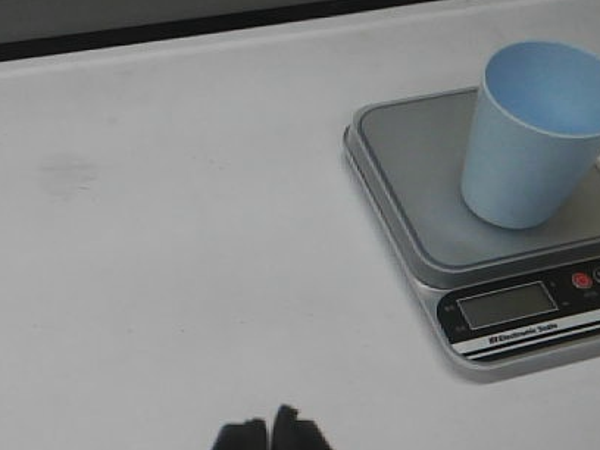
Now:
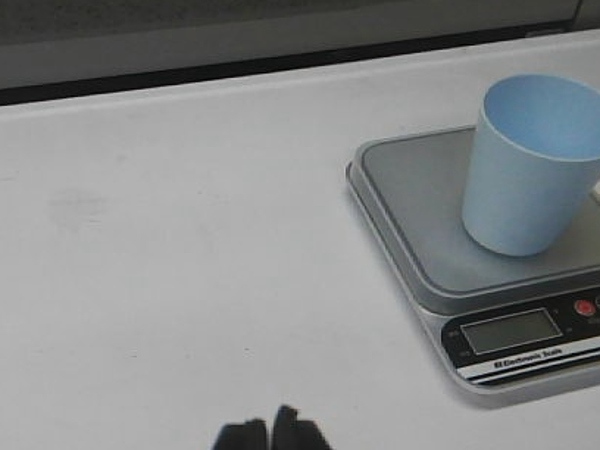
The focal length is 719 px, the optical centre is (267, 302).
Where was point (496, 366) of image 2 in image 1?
[491, 342]
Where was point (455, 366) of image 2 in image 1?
[450, 342]
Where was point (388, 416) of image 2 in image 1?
[383, 392]
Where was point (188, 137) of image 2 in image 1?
[181, 97]
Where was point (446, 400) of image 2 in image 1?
[439, 376]
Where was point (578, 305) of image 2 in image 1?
[575, 278]
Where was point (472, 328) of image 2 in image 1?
[468, 302]
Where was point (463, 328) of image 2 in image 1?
[460, 302]
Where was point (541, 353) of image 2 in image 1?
[537, 328]
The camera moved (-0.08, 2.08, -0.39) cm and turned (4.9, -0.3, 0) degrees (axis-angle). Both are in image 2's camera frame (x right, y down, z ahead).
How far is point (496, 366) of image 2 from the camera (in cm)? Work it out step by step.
In image 1: (491, 342)
Lens distortion: small
With the camera's turn undone = (491, 342) rotated by (-4.9, 0.3, 0) degrees = (497, 404)
Disparity in y = 404 - 366 = 38 px
Pixels from centre = 404 - 302 = 102 px
Depth = (focal length × move down - pixels from centre × move ahead) / disparity = (719 × 2.08 - 102 × (-0.39)) / 38 = (1495.52 - (-39.78)) / 38 = 1535.3 / 38 = 40.4 cm
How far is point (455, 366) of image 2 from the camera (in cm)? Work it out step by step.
In image 1: (450, 342)
Lens distortion: small
With the camera's turn undone = (450, 342) rotated by (-4.9, 0.3, 0) degrees = (456, 404)
Disparity in y = 404 - 366 = 38 px
Pixels from centre = 404 - 302 = 102 px
Depth = (focal length × move down - pixels from centre × move ahead) / disparity = (719 × 2.08 - 102 × (-0.39)) / 38 = (1495.52 - (-39.78)) / 38 = 1535.3 / 38 = 40.4 cm
